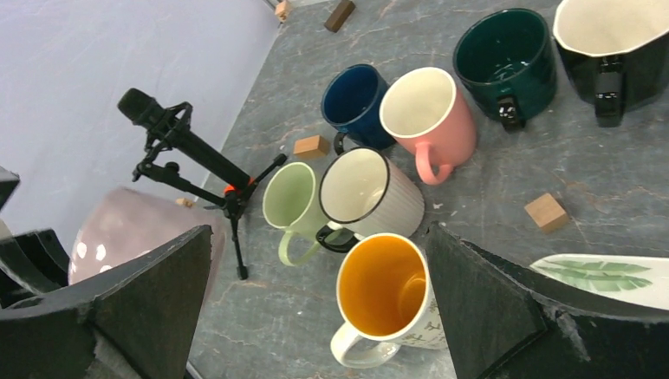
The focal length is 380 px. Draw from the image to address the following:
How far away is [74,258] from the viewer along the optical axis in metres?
0.240

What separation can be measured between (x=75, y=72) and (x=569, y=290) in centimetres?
76.4

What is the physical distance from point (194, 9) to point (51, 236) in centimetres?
60.0

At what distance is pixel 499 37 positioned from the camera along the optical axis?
0.402 m

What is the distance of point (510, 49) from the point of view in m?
0.409

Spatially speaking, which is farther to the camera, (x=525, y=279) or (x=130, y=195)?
(x=130, y=195)

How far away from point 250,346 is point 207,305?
130mm

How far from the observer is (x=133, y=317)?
8.5 cm

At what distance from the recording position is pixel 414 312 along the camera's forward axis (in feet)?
1.264

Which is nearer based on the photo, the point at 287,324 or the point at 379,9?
the point at 287,324

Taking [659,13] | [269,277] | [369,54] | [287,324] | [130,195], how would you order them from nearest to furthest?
[130,195] → [659,13] → [287,324] → [269,277] → [369,54]

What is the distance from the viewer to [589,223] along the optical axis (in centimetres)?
34.4

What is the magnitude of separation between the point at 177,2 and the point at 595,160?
2.429 feet

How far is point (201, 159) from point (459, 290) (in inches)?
21.53

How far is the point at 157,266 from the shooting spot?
98 mm

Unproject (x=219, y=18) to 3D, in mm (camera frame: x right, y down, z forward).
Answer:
(-245, -363, 785)

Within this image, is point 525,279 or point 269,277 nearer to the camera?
point 525,279

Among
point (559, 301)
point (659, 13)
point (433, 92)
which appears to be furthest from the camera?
point (433, 92)

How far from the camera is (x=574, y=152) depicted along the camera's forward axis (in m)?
0.374

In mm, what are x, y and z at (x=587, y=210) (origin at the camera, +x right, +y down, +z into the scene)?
(232, 19, 348)

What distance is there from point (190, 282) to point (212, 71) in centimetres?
76.5

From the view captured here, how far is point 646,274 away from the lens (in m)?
0.304

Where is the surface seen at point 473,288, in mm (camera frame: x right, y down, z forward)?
(38, 27, 104)
